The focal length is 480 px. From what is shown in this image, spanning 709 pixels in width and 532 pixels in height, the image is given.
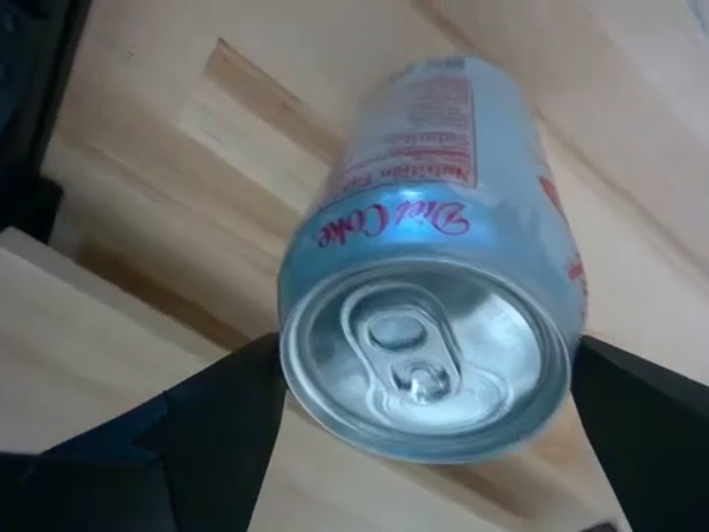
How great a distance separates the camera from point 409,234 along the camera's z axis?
0.085m

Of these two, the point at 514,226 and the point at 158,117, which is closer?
the point at 514,226

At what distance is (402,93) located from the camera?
0.138 meters

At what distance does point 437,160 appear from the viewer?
0.313ft

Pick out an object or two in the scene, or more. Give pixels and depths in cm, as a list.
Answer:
- silver Diet Coke can (424, 319): 9.2 cm

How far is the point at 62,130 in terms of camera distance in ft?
0.721

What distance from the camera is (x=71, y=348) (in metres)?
0.231

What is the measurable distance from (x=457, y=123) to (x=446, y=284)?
4.3 cm

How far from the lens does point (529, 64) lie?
16.6cm

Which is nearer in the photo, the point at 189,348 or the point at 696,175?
the point at 696,175

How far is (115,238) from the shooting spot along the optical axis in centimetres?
25.0

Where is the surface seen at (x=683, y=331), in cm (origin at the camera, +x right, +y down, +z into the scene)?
(15.6, 3.1, 21.6)

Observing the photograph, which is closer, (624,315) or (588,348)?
(588,348)

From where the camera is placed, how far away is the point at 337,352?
99mm

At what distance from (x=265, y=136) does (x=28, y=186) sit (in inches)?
4.62

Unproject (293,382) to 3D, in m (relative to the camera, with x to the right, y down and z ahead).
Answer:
(-0.013, 0.025, 0.102)

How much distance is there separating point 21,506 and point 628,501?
9.0 centimetres

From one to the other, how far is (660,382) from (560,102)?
12.5cm
